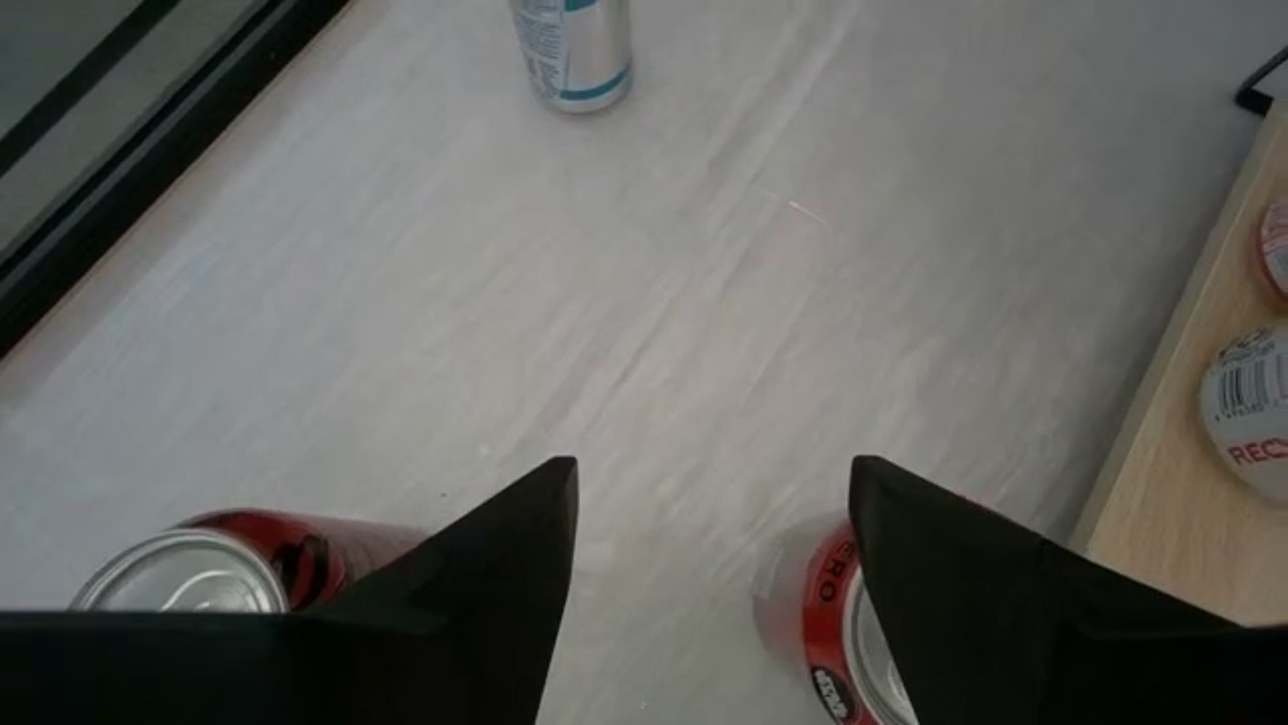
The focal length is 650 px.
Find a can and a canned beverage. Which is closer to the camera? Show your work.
Can: pixel (584, 63), depth ≈ 28.8 cm
Canned beverage: pixel (244, 560), depth ≈ 14.6 cm
Compare the depths: 14.6 < 28.8
Closer to the camera: canned beverage
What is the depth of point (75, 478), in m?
0.279
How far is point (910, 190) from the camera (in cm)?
30.8
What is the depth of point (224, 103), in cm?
32.2
